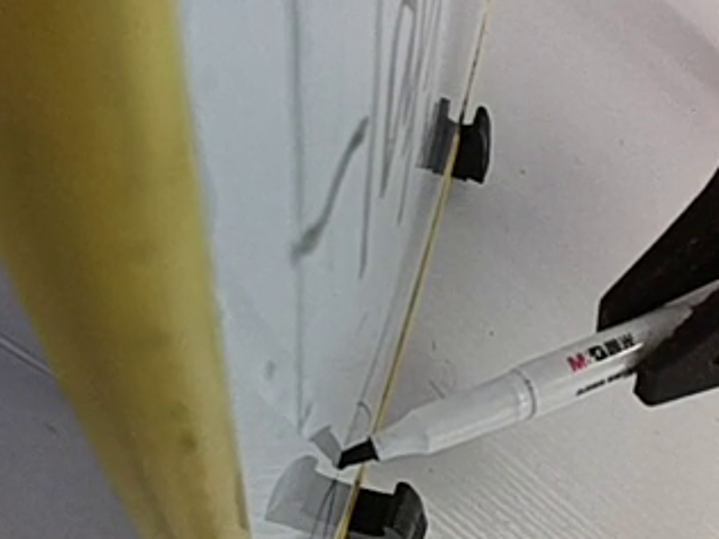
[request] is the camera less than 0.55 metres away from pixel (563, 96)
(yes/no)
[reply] Yes
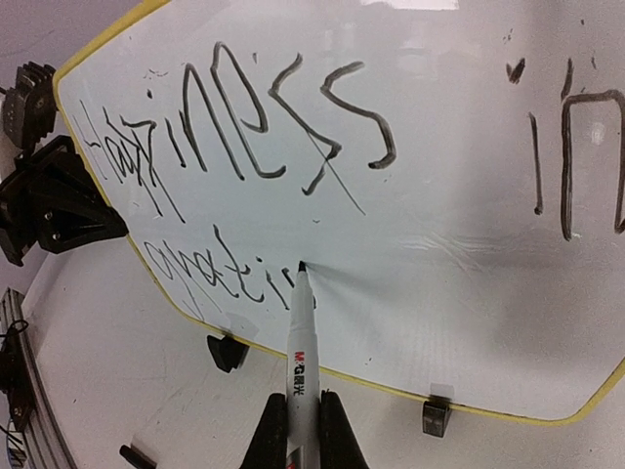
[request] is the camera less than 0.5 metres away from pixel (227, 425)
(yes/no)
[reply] Yes
